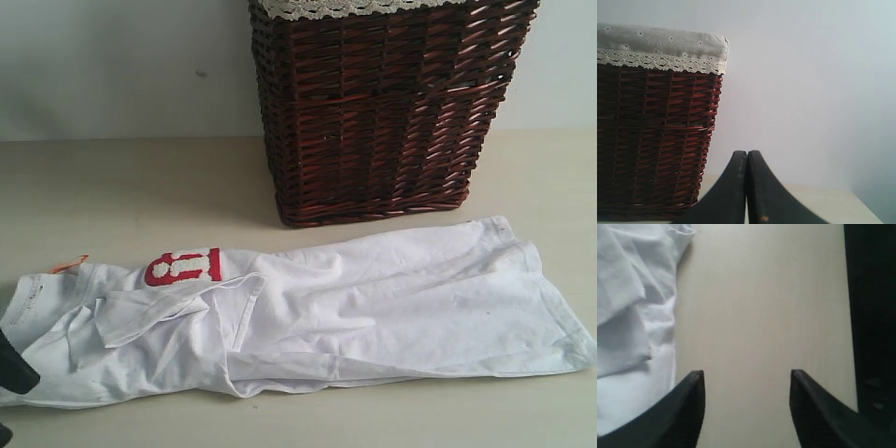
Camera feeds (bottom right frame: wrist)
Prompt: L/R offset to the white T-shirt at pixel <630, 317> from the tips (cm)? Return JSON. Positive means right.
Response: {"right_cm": -8.4}

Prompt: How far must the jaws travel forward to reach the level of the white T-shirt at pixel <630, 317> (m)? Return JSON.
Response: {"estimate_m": 0.056}

